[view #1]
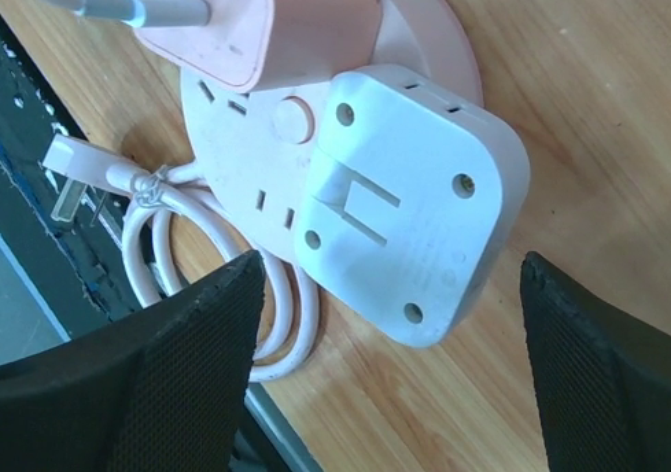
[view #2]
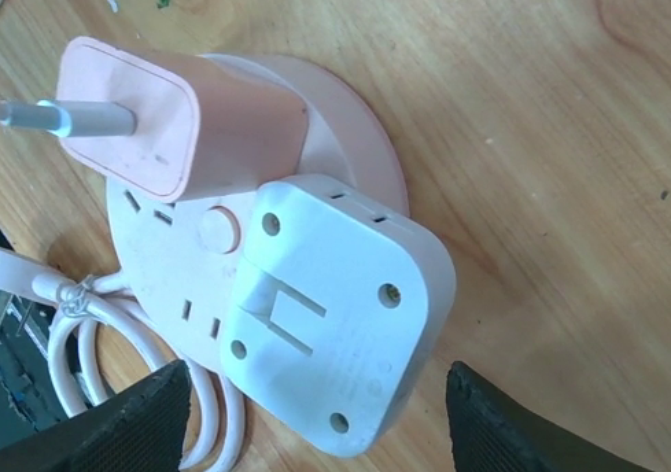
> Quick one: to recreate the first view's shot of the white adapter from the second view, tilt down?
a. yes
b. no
a
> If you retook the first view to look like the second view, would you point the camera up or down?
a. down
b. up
b
